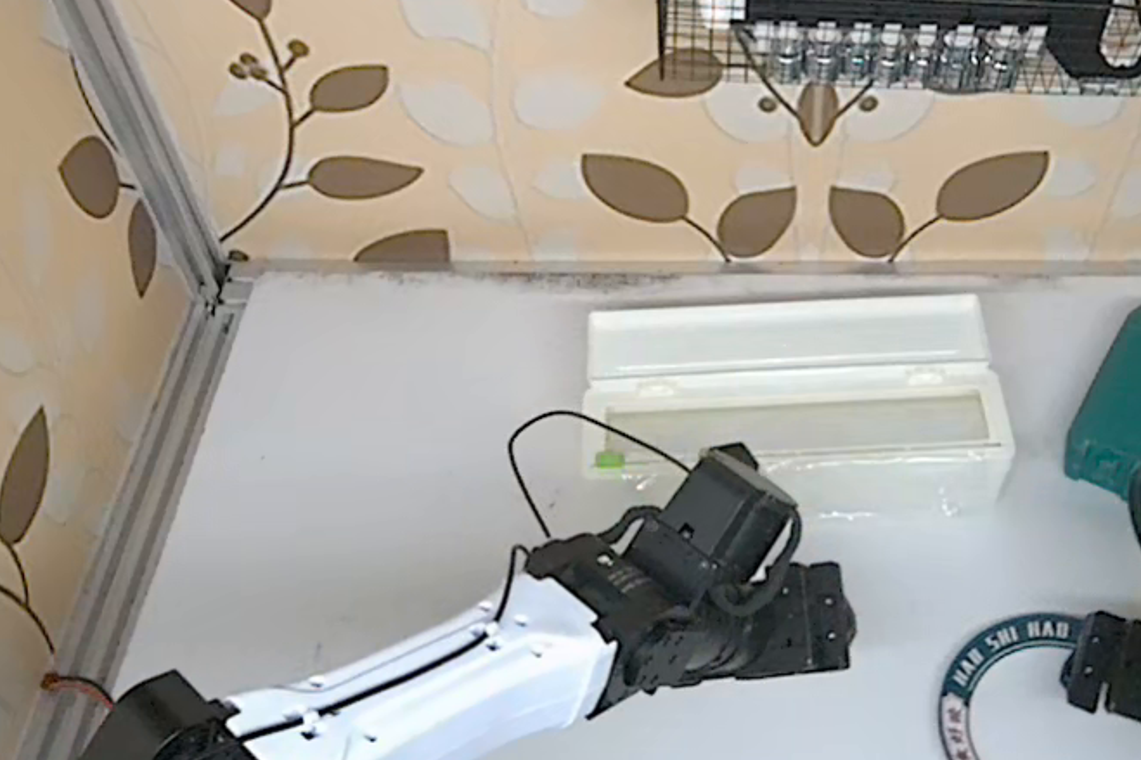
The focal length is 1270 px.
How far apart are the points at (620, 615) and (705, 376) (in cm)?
45.8
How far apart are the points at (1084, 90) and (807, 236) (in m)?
0.384
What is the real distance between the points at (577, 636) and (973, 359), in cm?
56.7
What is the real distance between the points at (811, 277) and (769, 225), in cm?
6.6
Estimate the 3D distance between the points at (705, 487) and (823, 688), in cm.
32.8
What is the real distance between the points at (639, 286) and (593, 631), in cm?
66.7
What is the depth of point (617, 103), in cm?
111.4
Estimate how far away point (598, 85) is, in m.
1.106
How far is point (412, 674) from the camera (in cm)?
52.7
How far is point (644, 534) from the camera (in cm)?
68.4
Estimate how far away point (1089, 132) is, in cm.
114.4
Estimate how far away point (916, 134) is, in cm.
114.7
